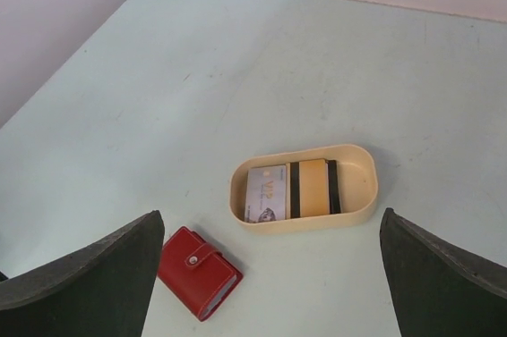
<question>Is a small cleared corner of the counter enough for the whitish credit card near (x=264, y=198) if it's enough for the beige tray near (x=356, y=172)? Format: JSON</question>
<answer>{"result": "yes"}</answer>
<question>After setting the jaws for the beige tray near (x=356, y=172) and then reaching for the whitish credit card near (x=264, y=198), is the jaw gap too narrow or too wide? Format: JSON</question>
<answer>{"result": "too wide"}</answer>
